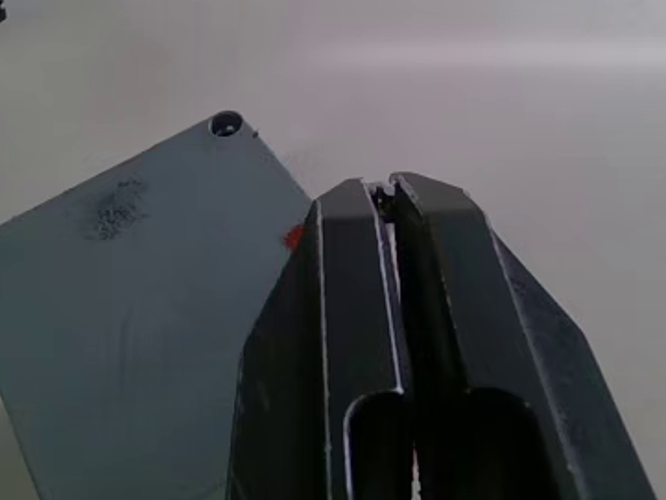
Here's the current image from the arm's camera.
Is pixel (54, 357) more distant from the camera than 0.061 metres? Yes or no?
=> Yes.
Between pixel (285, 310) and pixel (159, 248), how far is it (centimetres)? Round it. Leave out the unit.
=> 8
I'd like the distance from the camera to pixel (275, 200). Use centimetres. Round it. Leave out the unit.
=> 15
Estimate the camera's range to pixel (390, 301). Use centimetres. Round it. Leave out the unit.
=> 7
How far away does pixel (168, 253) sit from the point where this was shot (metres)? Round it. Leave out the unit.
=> 0.14
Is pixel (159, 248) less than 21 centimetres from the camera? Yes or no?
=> Yes.
